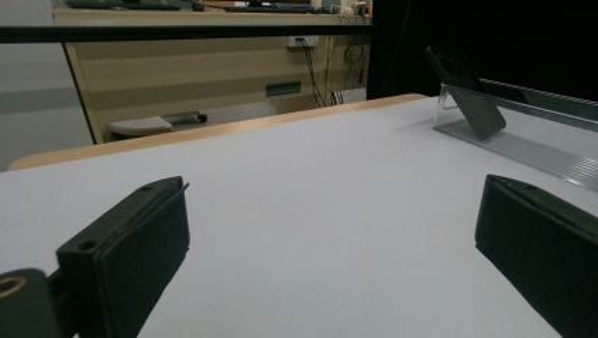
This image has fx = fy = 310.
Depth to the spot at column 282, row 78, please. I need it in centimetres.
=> roughly 162.8 cm
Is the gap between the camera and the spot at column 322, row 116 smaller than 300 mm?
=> no
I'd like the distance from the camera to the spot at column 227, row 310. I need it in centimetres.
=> roughly 19.4 cm
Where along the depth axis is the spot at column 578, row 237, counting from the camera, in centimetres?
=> roughly 6.5 cm
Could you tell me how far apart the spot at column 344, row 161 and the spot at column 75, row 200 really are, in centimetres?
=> roughly 29.2 cm
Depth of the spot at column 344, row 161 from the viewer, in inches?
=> roughly 15.2 in
